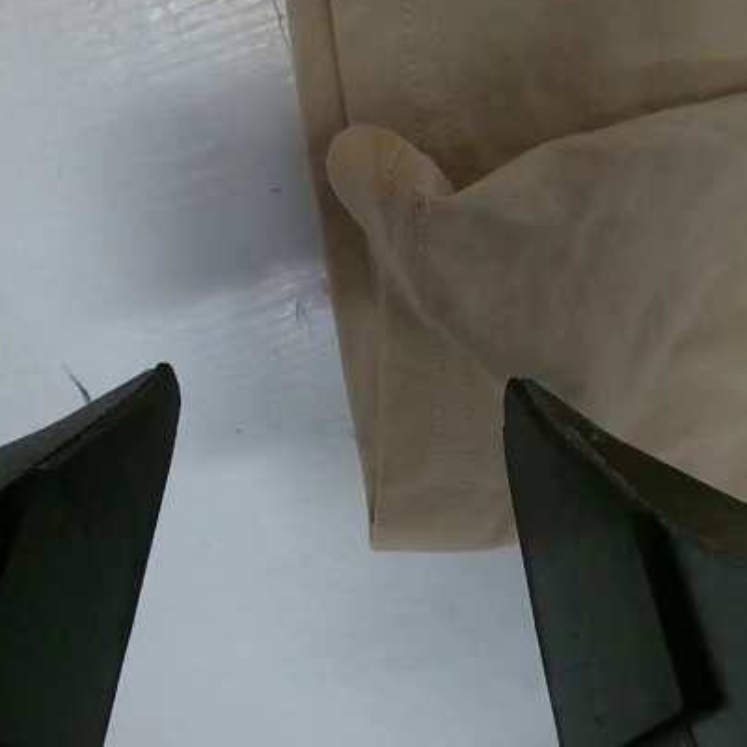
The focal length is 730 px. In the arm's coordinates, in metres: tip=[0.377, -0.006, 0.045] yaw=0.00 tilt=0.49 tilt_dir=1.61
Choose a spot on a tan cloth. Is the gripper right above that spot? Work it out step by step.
Tan cloth: pixel (492, 2)
Going straight down, the gripper lands at: (348, 325)
Gap right in the picture ~ 0.030 m
Gap up in the picture ~ 0.074 m
Picture right, in the arm's axes = (cos(yaw), sin(yaw)) = (cos(0.00), sin(0.00)) = (1.000, 0.000)
Picture up, in the arm's axes = (-sin(yaw), cos(yaw)) = (0.000, 1.000)
Move = gap right * picture right + gap up * picture up = 0.030 * (1.000, 0.000) + 0.074 * (0.000, 1.000) = (0.030, 0.074) m
New position = tip + move = (0.377, -0.006) + (0.030, 0.074) = (0.407, 0.068) m
Distance to move = sqrt(0.030**2 + 0.074**2) = 0.080 m
Lined up (within 0.02 m)? 0.080 >= 0.02, so no
